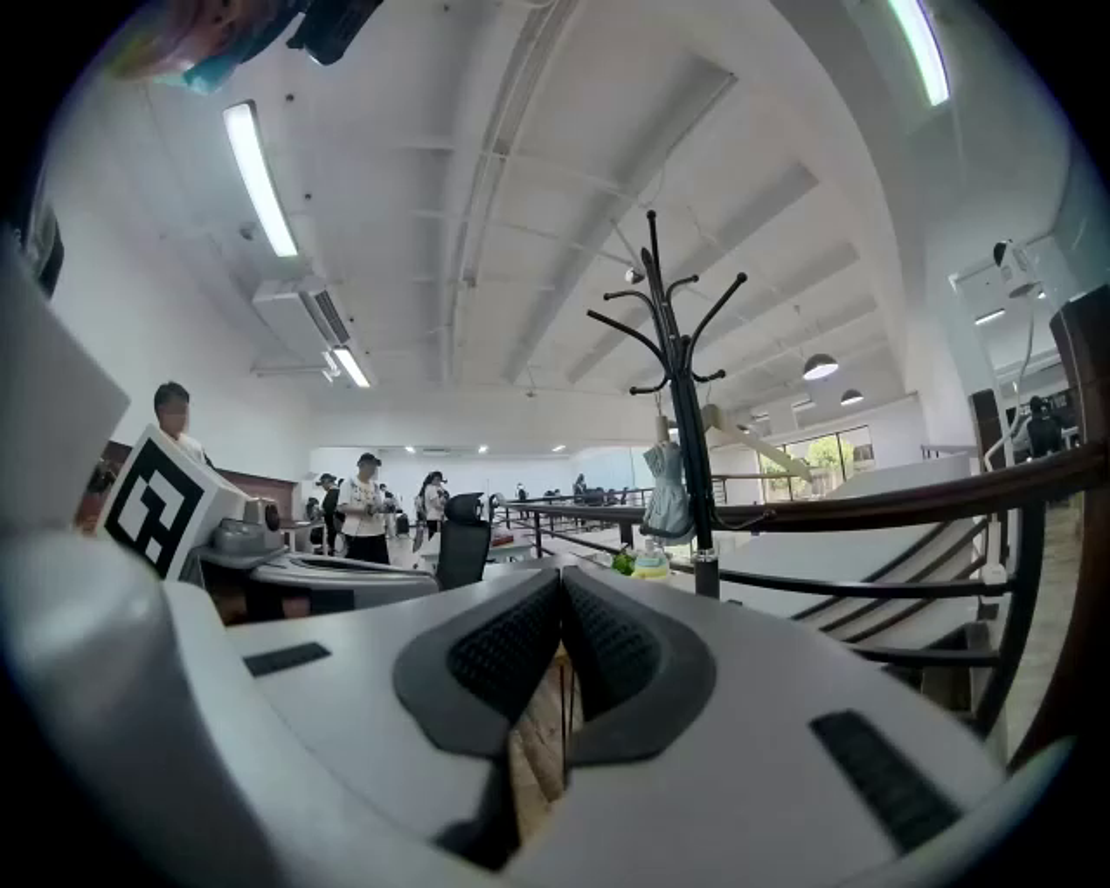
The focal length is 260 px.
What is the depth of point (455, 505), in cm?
134.5
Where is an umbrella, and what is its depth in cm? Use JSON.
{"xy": [666, 491], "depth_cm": 52.2}
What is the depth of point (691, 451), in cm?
49.8
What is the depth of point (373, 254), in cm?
193.9
